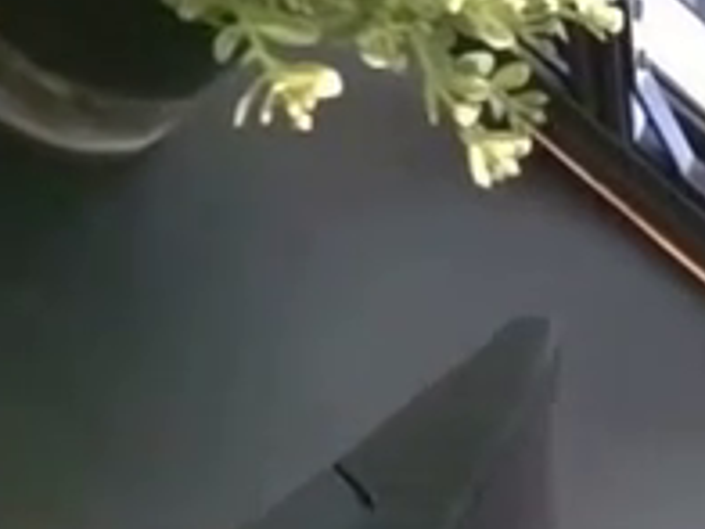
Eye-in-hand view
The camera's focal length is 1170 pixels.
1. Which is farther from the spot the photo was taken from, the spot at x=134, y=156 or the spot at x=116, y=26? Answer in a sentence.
The spot at x=134, y=156 lies farther out.
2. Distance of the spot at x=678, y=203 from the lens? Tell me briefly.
About 442 millimetres.
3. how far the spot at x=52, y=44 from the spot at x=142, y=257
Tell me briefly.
Estimated: 60 millimetres.
